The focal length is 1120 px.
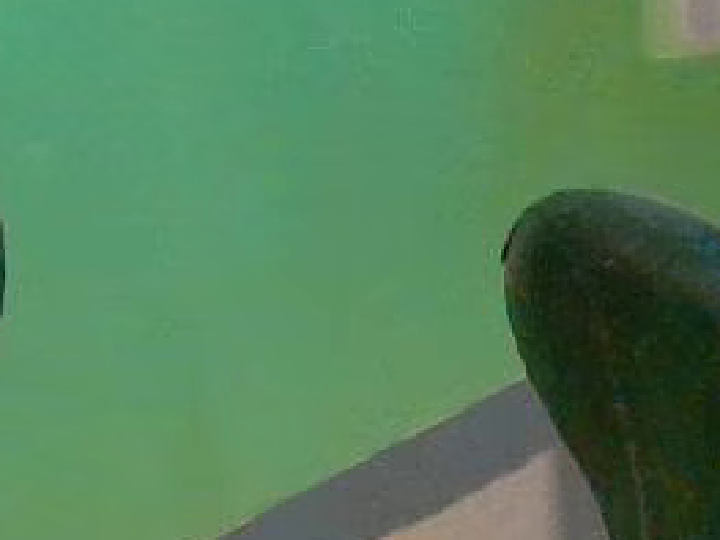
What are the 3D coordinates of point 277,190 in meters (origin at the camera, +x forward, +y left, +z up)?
(0.249, 0.018, 0.018)

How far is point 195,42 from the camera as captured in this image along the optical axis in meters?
0.221

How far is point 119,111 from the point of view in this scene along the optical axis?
21.7 cm

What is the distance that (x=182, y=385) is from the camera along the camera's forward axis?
10.17 inches

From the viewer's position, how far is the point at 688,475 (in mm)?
82

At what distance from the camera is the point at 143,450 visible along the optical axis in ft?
0.854

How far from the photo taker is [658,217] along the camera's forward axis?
0.302 ft

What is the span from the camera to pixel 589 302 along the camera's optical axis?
0.093 meters

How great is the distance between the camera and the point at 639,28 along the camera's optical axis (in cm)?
29.6

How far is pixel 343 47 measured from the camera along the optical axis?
9.57 inches
